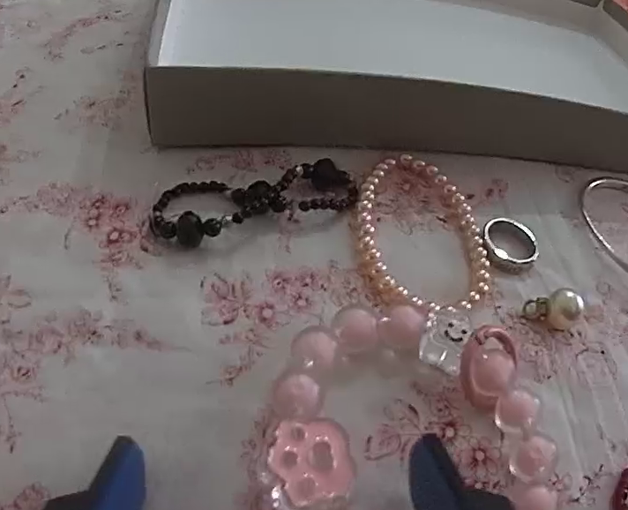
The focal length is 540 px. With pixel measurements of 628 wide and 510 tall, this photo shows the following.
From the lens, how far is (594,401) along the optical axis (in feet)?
0.470

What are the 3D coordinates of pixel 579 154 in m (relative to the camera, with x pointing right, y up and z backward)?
(0.117, 0.046, -0.216)

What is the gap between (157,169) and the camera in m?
0.187

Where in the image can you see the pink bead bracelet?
[370, 445]

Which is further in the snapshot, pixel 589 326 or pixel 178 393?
pixel 589 326

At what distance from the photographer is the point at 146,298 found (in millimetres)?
149

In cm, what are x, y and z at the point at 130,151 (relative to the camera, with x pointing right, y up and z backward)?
(-6.8, 4.0, -19.3)

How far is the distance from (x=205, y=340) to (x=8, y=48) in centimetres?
22.4

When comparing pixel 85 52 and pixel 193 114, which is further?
pixel 85 52

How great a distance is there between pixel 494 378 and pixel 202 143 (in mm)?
129

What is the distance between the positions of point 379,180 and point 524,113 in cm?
6.6

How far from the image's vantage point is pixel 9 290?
14.4cm

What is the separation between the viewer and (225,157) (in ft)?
0.641

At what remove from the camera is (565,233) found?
19.2 cm

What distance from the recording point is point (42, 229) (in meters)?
0.162

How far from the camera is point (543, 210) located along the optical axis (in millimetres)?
199

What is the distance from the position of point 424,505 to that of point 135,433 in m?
0.070
